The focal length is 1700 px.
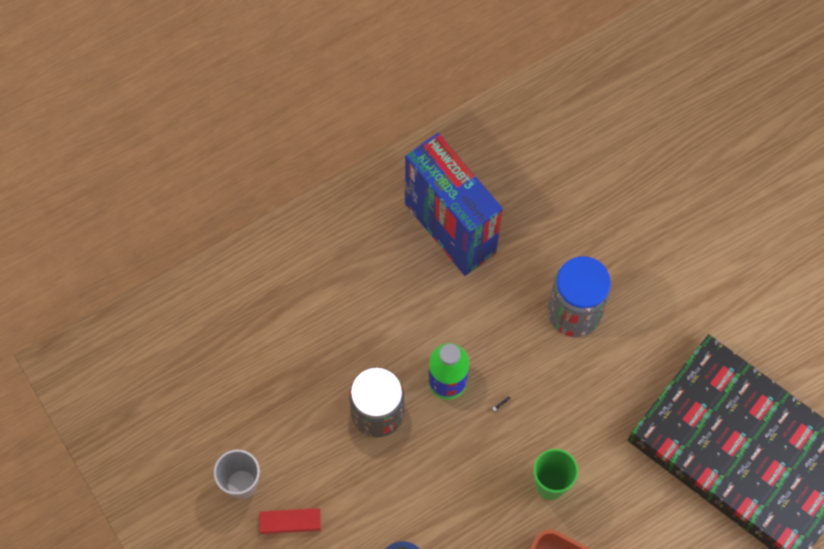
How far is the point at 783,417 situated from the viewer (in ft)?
8.484

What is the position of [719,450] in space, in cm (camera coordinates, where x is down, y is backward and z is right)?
(26.6, -256.7, 46.4)

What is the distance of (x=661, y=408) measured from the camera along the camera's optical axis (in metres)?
2.589

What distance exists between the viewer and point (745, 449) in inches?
101.12

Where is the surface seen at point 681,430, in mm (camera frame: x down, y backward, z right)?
(236, -2578, 408)

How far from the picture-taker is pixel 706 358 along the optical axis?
2.617 m

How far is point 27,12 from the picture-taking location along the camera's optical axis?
3.863 m

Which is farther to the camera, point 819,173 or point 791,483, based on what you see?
point 819,173

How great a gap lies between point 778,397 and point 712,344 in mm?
128

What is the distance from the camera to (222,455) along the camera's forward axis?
8.303ft

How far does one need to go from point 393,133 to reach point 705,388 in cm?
135.4

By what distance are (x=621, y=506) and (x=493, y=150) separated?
2.036 feet

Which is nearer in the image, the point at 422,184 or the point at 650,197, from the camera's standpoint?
the point at 422,184

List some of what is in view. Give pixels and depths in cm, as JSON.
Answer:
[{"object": "bottle", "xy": [448, 371], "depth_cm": 254.1}, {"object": "jar", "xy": [578, 296], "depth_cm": 254.9}]

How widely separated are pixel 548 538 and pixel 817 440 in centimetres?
43.3

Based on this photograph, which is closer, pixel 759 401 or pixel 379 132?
pixel 759 401

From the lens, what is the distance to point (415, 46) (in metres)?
3.839

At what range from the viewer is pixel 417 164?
257.2 cm
